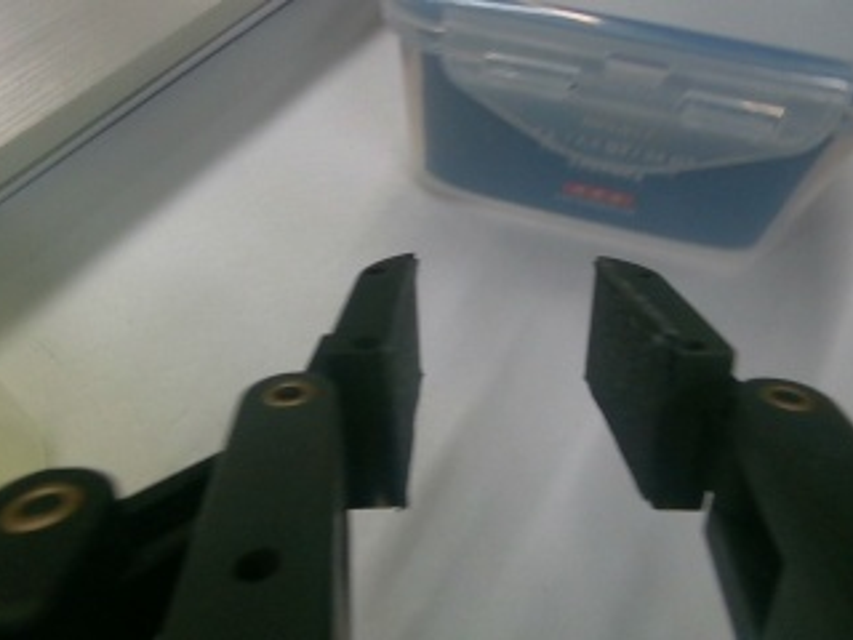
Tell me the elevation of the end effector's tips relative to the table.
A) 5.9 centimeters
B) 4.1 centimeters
B)
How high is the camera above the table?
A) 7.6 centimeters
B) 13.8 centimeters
B)
